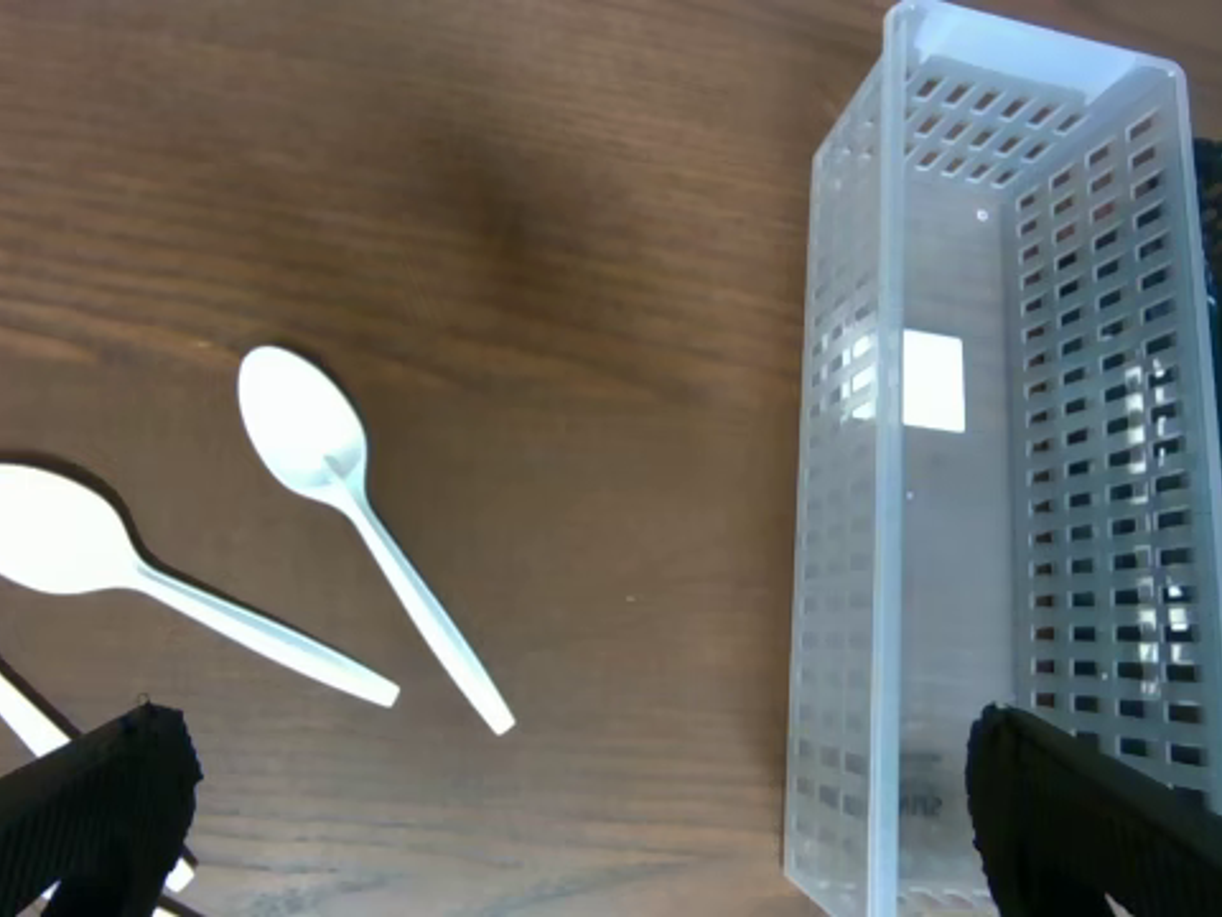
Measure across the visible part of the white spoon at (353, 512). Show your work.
True span ≈ 15.0 cm
Endpoints: (257, 351), (459, 687)
Apparent span = √((459 − 257)² + (687 − 351)²) = 392 px
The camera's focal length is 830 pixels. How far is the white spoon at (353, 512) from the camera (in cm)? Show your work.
Distance = focal length × true span / apparent span = 830 × 15.0 / 392 = 31.8 cm
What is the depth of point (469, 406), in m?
0.335
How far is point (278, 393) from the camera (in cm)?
31.5
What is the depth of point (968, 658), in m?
0.353
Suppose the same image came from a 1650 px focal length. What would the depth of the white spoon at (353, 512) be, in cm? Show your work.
Distance = focal length × true span / apparent span = 1650 × 15.0 / 392 = 63.1 cm
